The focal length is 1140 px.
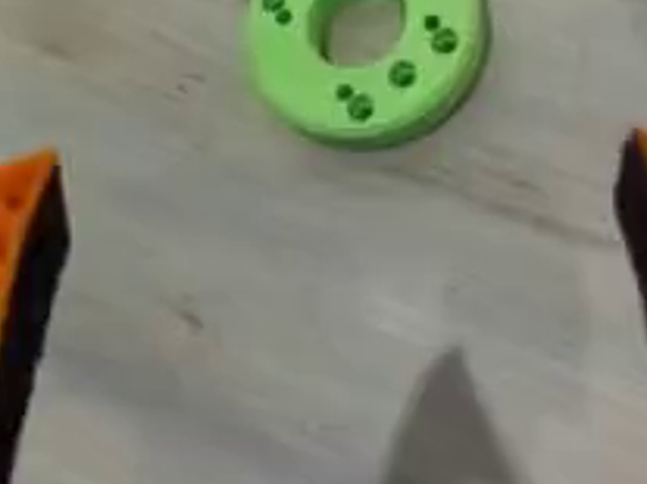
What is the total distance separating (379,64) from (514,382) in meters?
0.119

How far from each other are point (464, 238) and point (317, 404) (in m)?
0.077

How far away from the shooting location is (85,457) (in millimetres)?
429

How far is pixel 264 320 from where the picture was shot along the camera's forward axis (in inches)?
16.54

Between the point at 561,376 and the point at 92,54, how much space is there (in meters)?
0.227

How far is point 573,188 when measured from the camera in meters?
0.398

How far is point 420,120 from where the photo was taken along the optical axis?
406mm

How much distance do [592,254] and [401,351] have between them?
0.073 m

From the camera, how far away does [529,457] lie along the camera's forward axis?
0.384 meters

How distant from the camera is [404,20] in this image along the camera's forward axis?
1.340 feet

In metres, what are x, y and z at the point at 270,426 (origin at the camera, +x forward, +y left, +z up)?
(0.411, 0.019, -0.064)

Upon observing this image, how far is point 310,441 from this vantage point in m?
0.406

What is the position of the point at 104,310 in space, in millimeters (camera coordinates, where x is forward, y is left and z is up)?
(439, 83, -26)

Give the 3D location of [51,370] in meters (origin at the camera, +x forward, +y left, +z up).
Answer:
(0.441, 0.103, -0.048)

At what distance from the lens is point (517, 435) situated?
38.6cm

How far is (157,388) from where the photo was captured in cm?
42.7

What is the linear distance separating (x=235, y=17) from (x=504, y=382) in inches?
6.97
